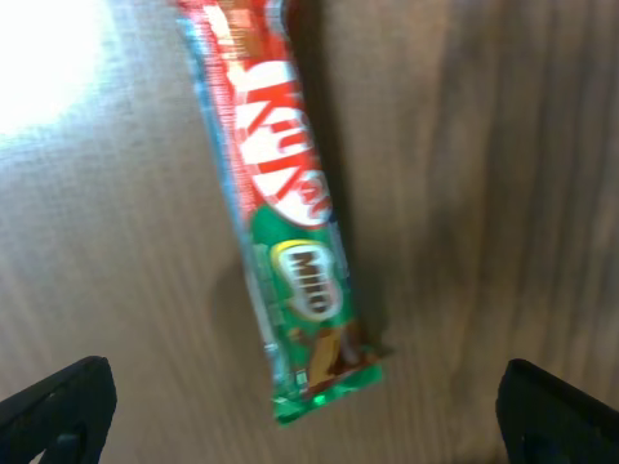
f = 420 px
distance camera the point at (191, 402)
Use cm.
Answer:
Depth: 15.4 cm.
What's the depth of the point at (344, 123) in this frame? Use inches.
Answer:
Roughly 4.8 in from the viewpoint.
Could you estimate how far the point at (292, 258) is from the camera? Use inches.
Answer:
Looks like 4.3 in.
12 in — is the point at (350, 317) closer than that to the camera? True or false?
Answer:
True
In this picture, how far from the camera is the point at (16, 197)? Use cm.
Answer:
Close to 11.9 cm.
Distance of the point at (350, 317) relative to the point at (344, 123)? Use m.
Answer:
I'd say 0.057 m.
